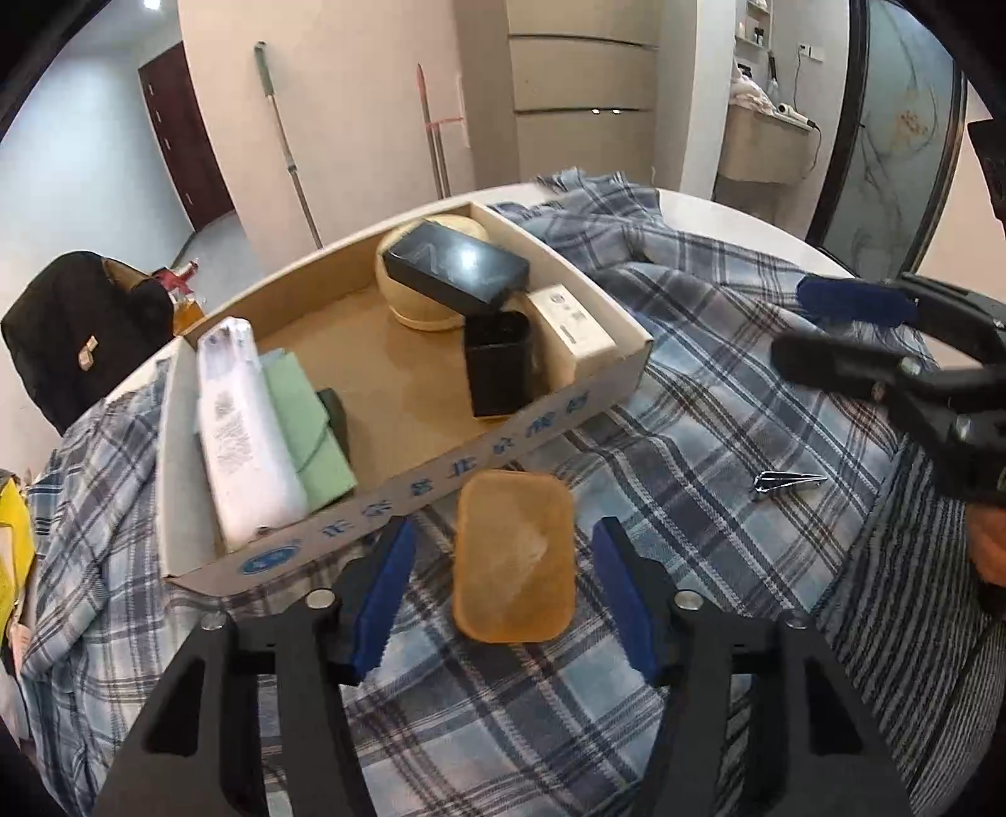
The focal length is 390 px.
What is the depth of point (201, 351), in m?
0.17
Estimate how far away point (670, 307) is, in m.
0.23
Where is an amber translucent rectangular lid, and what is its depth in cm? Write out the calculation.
Pixel: (514, 557)
Edges: (452, 556), (576, 559)
Size in pixels = √((576 − 452)² + (559 − 556)²) = 124 px
Real size ≈ 4.2 cm
Distance from the camera = focal length × real size ÷ size in pixels = 390 × 4.2 ÷ 124 = 13.2 cm
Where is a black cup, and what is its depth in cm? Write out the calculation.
Pixel: (497, 362)
Edges: (466, 368), (533, 360)
Size in pixels = √((533 − 466)² + (368 − 360)²) = 67 px
Real size ≈ 2.9 cm
Distance from the camera = focal length × real size ÷ size in pixels = 390 × 2.9 ÷ 67 = 16.9 cm
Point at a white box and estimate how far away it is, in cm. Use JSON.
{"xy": [569, 321], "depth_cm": 16.4}
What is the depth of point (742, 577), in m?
0.14
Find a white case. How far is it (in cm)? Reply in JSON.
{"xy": [243, 428], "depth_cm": 14.0}
